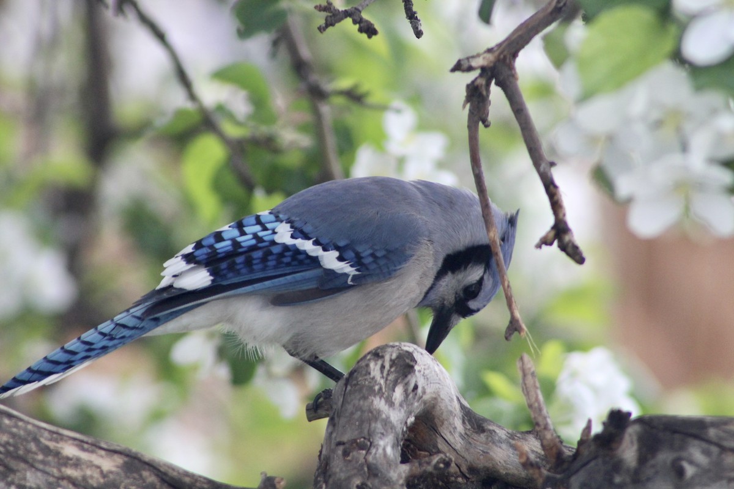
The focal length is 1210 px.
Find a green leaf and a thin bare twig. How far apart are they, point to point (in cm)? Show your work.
Green leaf: pixel (623, 47), depth ~ 49.8 cm
Thin bare twig: pixel (476, 159), depth ~ 52.6 cm
Offset across the image ~ 7.3 cm
Depth offset = 52.6 - 49.8 = 2.8 cm
Total distance = sqrt(offset across the image**2 + depth offset**2) = sqrt(7.3**2 + 2.8**2) = 7.8 cm
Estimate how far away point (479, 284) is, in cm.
71.4
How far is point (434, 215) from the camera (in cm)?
72.0
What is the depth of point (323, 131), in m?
0.739
